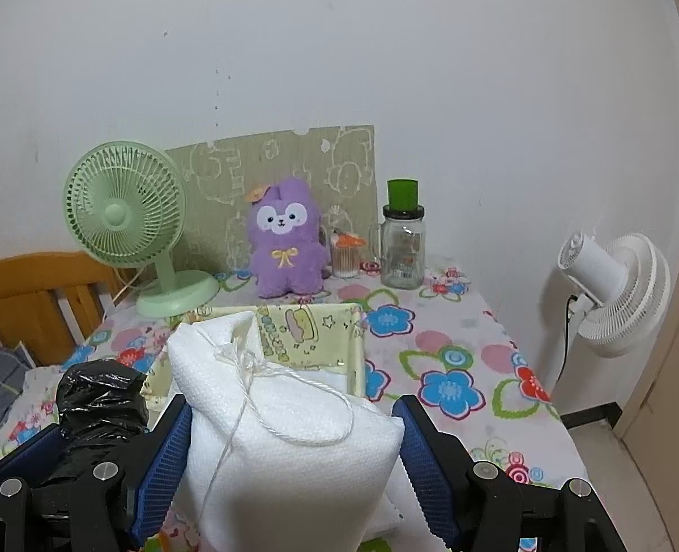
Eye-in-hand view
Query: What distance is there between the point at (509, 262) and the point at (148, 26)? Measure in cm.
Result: 94.0 cm
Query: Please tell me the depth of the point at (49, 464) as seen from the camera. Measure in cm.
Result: 9.1 cm
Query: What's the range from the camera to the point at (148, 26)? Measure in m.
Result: 0.497 m
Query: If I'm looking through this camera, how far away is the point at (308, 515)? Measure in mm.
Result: 83 mm
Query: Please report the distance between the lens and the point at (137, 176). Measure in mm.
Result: 432 mm
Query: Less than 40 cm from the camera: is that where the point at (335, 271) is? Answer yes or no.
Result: no
